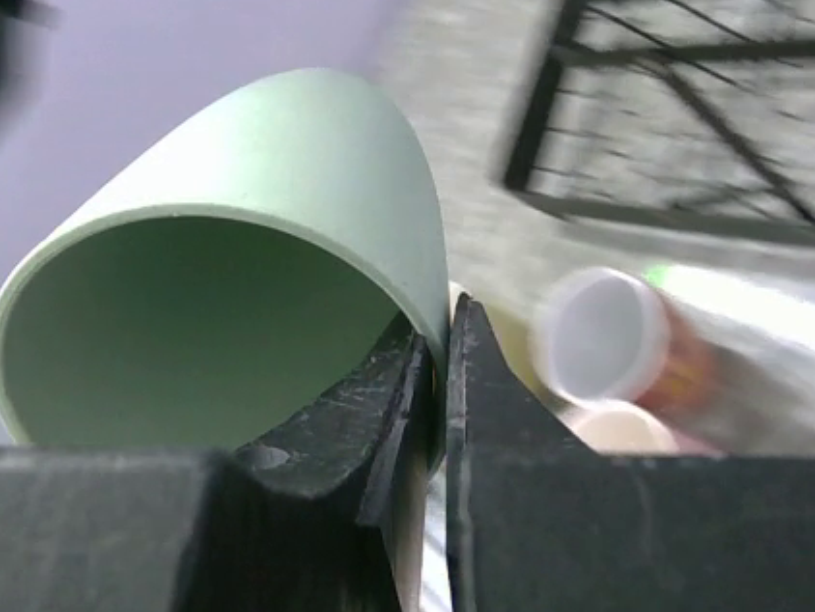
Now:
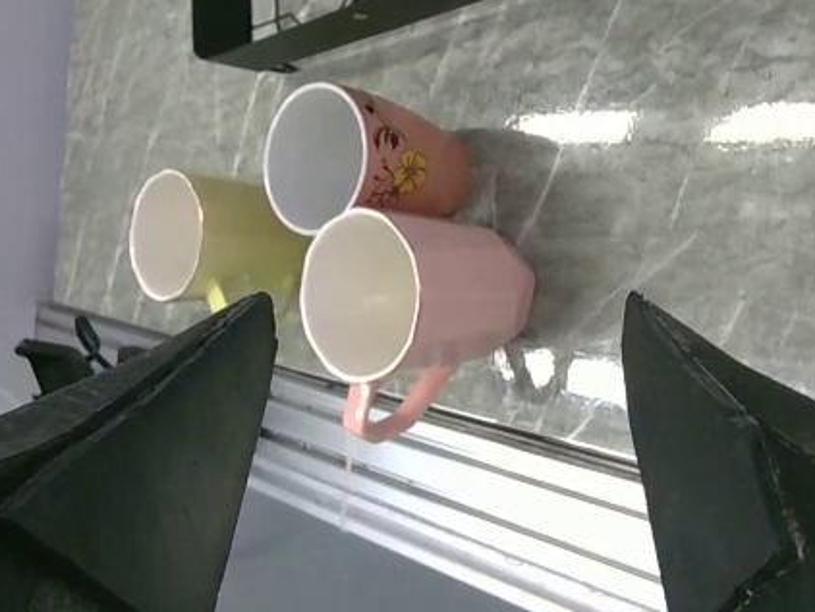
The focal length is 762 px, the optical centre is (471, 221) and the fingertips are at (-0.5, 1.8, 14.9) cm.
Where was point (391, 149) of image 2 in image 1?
[676, 361]
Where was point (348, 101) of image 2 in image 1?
[644, 299]
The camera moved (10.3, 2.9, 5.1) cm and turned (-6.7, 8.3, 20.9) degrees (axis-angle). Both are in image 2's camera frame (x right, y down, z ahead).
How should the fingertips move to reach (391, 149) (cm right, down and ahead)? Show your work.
In image 1: (676, 361)
Lens distortion: small
With the camera's turn undone = (676, 361) rotated by (6.7, -8.3, -20.9) degrees = (581, 210)
Shift in x = 581 - 391 = 190 px
Pixels from centre = 581 - 471 = 110 px
Depth = (focal length * move right - pixels from centre * move ahead) / shift = (762 * 10.3 - 110 * 5.1) / 190 = (7848.6 - 561) / 190 = 7287.6 / 190 = 38.4 cm
Right of the camera = (x - centre x) * depth / focal length = (391 - 471) * 38.4 / 762 = -4.0 cm
Down from the camera = (y - centre y) * depth / focal length = (149 - 221) * 38.4 / 762 = -3.6 cm
From the fingertips = (right, down, depth) - fingertips = (-4.0, -3.6, 38.4) - (-0.5, 1.8, 14.9) = (-3.5, -5.4, 23.5) cm
If I closed now, would that point be between the fingertips? no
